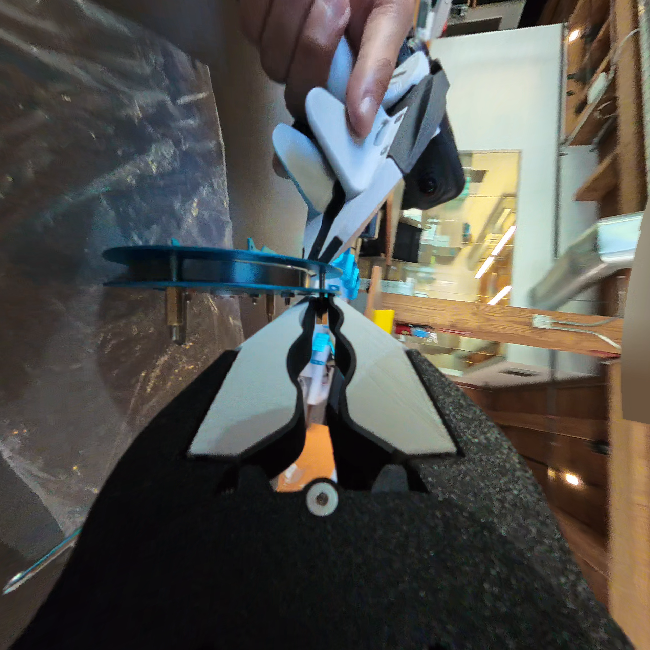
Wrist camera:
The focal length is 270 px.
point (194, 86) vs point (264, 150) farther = Point (264, 150).
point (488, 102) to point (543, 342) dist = 484.1 cm.
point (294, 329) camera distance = 10.5 cm.
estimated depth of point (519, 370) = 413.3 cm.
